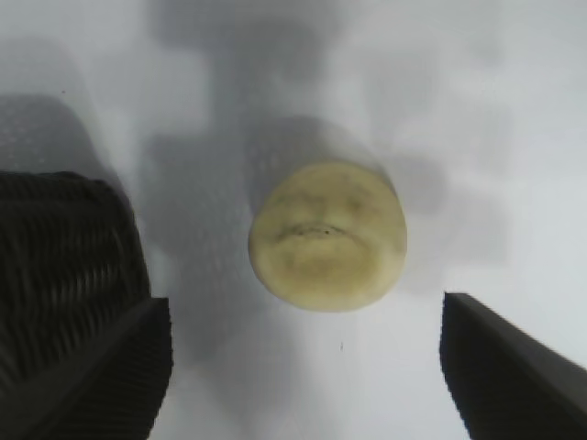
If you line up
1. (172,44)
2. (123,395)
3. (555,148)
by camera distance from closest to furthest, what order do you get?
(123,395) < (555,148) < (172,44)

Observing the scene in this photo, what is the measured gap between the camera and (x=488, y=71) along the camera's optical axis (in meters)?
0.184

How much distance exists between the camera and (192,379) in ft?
0.818

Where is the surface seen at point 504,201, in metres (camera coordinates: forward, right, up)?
(0.187, 0.082, 0.003)

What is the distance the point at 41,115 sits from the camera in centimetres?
25.8

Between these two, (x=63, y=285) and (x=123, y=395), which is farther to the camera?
(x=63, y=285)

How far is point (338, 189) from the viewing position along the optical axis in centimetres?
18.0

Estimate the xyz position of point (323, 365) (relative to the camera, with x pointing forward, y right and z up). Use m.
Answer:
(0.223, 0.013, -0.074)

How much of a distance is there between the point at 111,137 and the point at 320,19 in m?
0.122

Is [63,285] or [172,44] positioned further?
[172,44]

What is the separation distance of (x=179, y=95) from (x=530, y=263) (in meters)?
0.173

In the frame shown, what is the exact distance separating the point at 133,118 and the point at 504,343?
0.673 ft

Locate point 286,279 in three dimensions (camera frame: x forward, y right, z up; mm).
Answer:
(190, -4, -28)

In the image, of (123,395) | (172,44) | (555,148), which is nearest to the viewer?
(123,395)

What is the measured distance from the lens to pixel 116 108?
0.242 m

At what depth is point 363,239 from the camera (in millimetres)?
174

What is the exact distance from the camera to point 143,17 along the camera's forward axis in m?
0.230

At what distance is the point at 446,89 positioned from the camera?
0.190 m

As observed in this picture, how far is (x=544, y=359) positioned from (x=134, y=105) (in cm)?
21.3

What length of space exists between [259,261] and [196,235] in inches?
2.29

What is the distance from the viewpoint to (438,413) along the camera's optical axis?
20.8cm

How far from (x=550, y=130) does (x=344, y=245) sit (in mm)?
89

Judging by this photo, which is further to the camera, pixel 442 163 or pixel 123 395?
pixel 442 163
